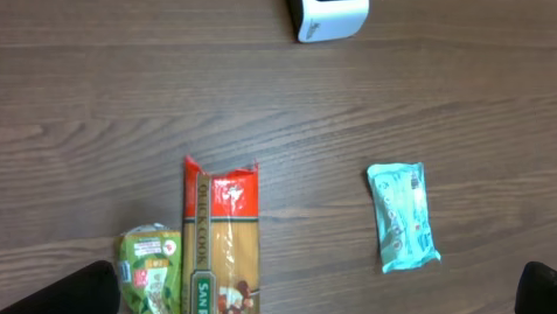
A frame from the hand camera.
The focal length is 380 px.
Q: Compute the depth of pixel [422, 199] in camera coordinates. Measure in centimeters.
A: 48
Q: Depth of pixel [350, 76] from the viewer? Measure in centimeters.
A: 51
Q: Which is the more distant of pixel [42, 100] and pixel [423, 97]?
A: pixel [423, 97]
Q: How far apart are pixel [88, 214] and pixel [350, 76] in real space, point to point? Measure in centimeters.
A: 35
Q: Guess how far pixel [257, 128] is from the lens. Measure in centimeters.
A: 46
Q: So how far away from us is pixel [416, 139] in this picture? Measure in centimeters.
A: 51
